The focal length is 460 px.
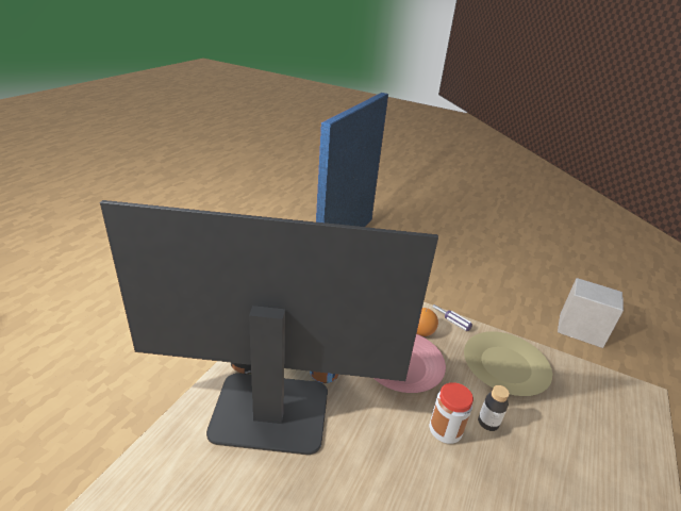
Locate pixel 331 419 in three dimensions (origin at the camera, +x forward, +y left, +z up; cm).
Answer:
(92.5, 1.8, -33.0)

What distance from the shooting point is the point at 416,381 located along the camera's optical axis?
1.021 metres

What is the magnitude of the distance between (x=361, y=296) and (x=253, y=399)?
1.005 feet

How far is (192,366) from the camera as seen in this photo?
1829mm

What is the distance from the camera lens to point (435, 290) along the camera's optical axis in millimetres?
2377

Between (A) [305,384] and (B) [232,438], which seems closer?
(B) [232,438]

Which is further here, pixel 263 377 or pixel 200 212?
pixel 263 377

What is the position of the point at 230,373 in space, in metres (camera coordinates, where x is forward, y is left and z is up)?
(1.005, 0.240, -0.256)

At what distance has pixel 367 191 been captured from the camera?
8.837ft

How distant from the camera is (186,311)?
78.9 cm

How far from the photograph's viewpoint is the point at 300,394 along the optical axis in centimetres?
95.9

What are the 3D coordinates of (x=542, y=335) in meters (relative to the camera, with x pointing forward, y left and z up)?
(2.146, -0.939, -0.374)

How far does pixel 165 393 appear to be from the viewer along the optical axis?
1.713 metres

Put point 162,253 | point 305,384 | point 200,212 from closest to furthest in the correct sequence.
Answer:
point 200,212 → point 162,253 → point 305,384

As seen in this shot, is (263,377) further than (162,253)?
Yes

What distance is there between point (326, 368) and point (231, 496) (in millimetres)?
264

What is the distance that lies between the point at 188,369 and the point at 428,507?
1.265 metres

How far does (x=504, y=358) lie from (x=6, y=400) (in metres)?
1.684

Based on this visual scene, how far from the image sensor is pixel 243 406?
0.924 meters

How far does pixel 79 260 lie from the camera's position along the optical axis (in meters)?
2.351

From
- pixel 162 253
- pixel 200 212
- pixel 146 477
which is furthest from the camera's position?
pixel 146 477

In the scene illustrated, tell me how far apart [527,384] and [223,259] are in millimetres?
733

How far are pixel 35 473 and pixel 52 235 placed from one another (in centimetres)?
147.9
